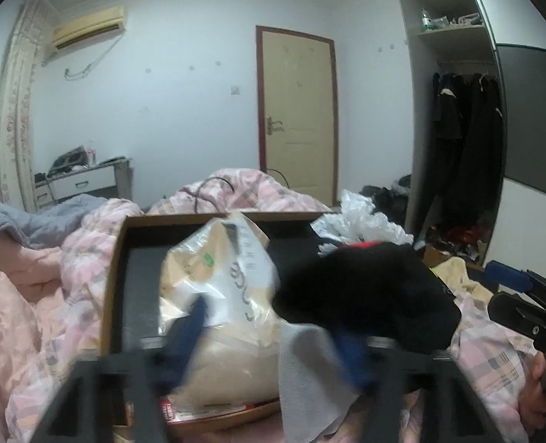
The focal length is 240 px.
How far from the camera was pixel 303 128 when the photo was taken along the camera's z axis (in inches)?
81.31

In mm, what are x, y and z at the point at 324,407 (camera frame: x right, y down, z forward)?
(22, 78, 74)

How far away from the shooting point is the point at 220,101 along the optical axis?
1.743 metres

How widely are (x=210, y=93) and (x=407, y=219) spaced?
170.9 centimetres

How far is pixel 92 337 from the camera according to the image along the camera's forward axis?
11.3 cm

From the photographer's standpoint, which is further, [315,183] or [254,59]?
[315,183]

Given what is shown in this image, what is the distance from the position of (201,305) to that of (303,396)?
0.057 m

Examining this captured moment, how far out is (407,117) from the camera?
55.51 inches

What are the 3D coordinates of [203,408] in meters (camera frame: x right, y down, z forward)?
(-0.028, 0.076, 0.071)

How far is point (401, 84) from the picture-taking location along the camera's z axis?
4.483 feet

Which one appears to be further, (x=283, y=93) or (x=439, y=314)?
(x=283, y=93)

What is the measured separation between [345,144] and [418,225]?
4.341 ft

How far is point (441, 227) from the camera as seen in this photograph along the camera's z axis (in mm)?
1084

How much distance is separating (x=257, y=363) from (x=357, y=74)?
2328mm

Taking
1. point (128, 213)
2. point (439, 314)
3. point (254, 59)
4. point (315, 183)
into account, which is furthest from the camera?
point (315, 183)

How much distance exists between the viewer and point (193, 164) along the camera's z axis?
1828mm

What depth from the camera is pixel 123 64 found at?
1313 millimetres

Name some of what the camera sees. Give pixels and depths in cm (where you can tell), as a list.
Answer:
- cream plastic bag [221, 265]
- cardboard box [114, 265]: 15.0 cm
- grey cloth [310, 377]: 7.5 cm
- black knitted garment [363, 292]
